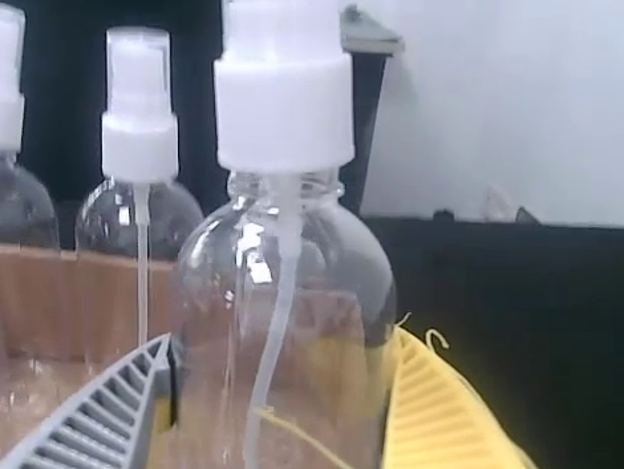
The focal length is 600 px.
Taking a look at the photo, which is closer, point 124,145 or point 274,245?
point 274,245

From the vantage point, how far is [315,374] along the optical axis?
104 millimetres

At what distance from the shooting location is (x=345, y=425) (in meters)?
0.107

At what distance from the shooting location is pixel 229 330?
0.104 m

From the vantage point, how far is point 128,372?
0.107m

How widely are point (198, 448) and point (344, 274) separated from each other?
4.3cm

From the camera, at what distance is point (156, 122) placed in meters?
0.167

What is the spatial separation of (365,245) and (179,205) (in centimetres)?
9.3

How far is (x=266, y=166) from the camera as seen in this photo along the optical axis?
3.93 inches

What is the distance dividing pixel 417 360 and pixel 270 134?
52 mm

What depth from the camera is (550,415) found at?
0.954 feet

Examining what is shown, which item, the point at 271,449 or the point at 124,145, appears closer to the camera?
the point at 271,449

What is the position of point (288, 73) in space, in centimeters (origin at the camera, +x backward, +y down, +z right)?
(-9.5, -2.5, -0.4)

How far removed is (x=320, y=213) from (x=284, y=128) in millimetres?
16

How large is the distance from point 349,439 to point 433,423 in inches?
0.65

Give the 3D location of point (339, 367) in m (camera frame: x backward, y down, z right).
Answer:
(-0.105, 0.023, 0.005)

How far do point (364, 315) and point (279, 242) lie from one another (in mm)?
20

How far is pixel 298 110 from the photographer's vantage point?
97 millimetres

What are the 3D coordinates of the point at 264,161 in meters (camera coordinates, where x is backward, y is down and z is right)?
(-0.099, -0.012, -0.008)

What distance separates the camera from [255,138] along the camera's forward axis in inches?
3.88

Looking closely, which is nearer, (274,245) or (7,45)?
(274,245)
